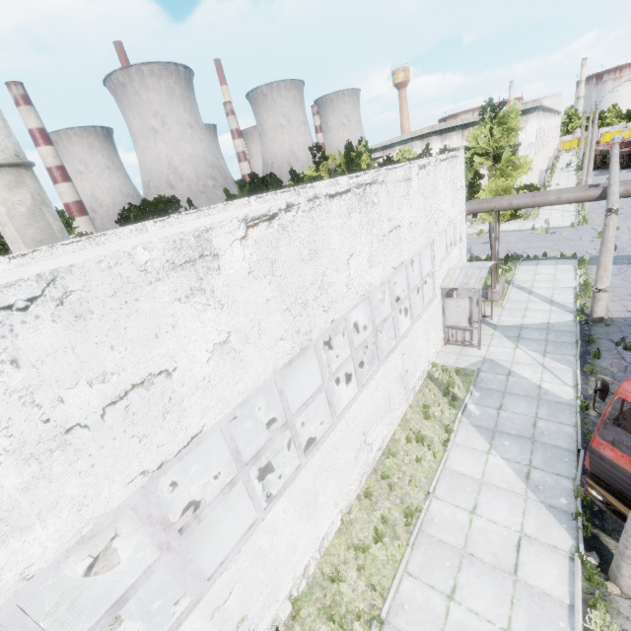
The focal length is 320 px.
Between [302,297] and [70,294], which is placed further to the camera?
[302,297]

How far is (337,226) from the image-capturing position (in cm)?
709

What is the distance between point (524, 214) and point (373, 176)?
1256 inches

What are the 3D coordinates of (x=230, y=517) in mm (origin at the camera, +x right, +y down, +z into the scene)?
(-2435, 5757, 9008)

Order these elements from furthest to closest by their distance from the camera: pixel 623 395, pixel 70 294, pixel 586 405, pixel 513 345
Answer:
pixel 513 345, pixel 586 405, pixel 623 395, pixel 70 294

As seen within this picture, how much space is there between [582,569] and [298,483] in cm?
602

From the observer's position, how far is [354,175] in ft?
59.9

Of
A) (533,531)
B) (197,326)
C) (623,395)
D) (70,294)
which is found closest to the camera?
(70,294)

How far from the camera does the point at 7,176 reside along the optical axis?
16219 mm

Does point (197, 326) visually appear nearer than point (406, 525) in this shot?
Yes

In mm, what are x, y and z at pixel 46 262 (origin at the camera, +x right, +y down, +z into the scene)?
(-12833, -2520, 15070)

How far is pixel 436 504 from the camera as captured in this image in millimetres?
8211

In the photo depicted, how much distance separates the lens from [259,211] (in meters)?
5.25

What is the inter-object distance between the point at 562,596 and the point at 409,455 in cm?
422

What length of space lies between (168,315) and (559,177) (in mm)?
66056

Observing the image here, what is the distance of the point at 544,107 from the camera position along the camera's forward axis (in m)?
35.6

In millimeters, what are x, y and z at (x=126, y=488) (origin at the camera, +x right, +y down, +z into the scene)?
(-2339, 2143, 3908)

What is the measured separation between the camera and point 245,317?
5.20 m

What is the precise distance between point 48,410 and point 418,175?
11202 millimetres

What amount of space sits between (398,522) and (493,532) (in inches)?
84.2

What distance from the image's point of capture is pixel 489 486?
8.34 m

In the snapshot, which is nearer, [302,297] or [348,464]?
[302,297]

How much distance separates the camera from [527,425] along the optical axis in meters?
9.77
